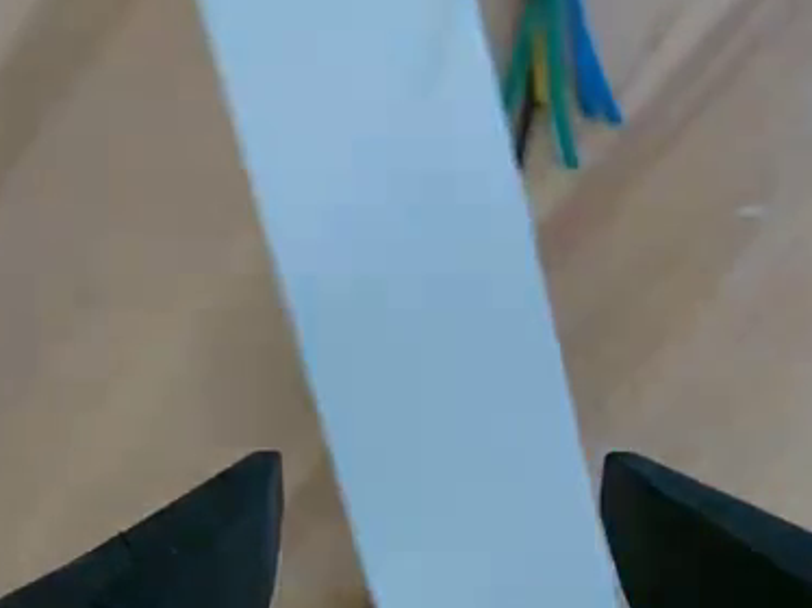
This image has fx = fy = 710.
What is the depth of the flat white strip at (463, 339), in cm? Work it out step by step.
Real span: about 5.1 cm
Opposite edges: (309, 378), (549, 318)
Apparent span = sqrt((549 - 309)^2 + (378 - 318)^2) = 247 px
Distance from the camera = focal length * real span / apparent span = 710 * 5.1 / 247 = 14.7 cm
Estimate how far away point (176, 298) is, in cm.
14.7
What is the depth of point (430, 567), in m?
0.15
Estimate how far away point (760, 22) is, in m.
0.13
